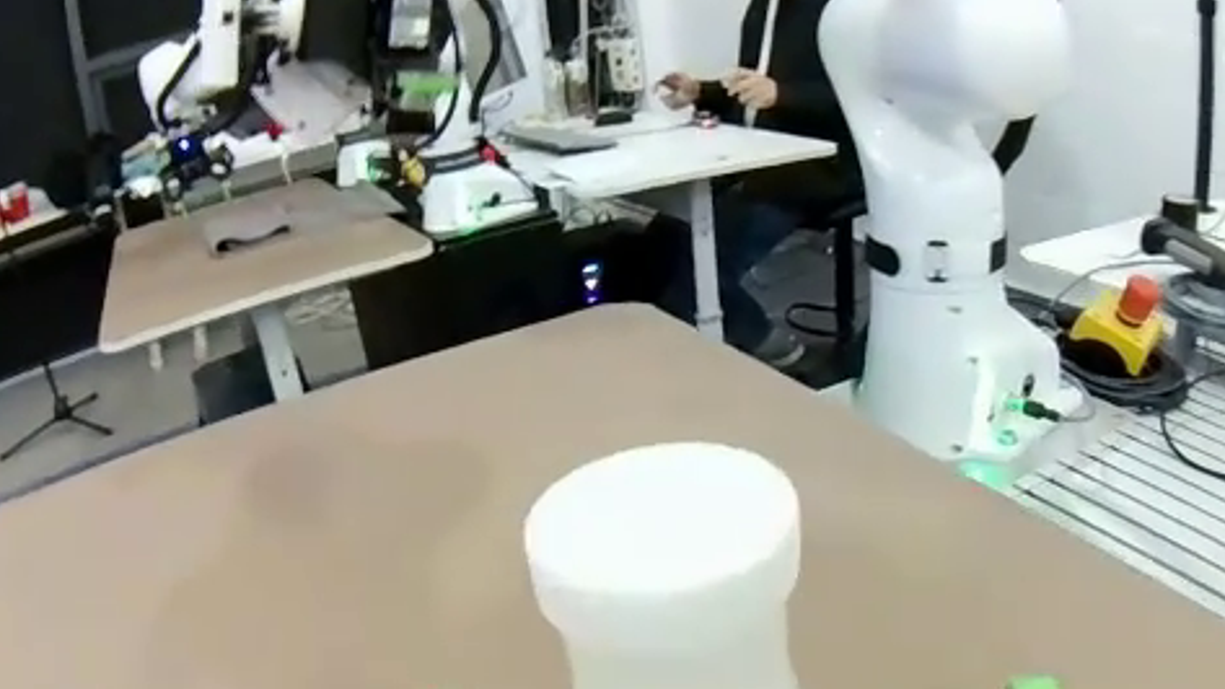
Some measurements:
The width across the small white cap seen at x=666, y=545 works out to 1.9 inches.
